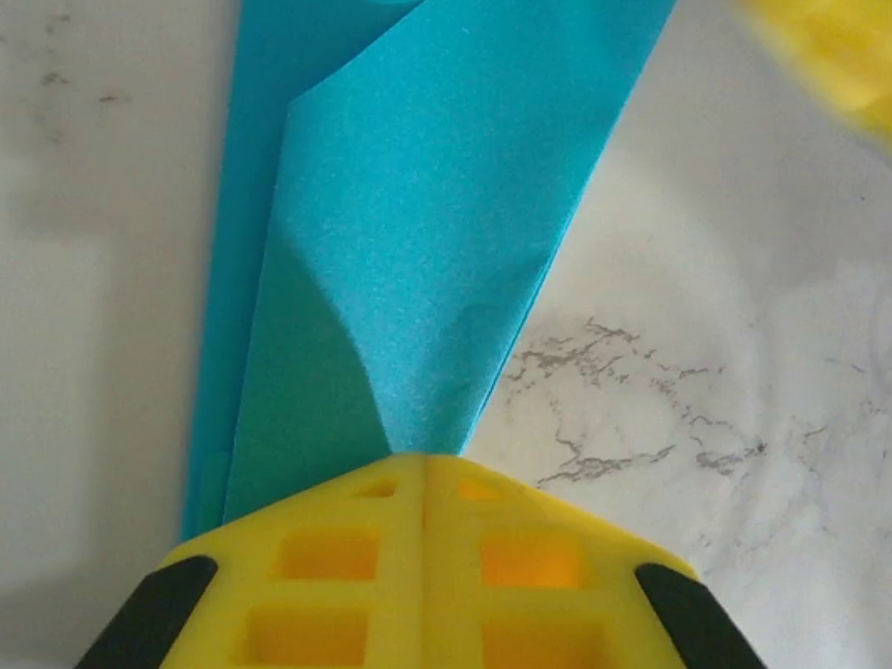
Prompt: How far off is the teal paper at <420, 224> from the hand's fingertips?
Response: ~3.9 cm

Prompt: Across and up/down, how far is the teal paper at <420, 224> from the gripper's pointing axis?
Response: left 0.1 cm, up 3.6 cm

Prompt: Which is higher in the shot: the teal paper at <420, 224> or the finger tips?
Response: the teal paper at <420, 224>

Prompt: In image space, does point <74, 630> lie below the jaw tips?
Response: yes

